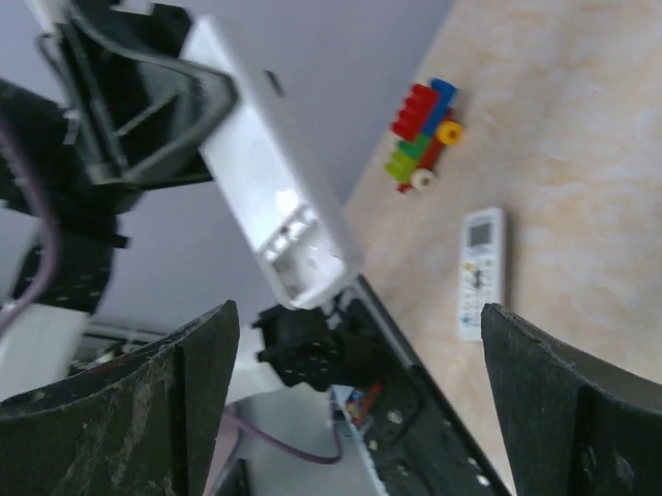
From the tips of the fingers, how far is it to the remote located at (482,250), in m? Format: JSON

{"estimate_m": 0.309}

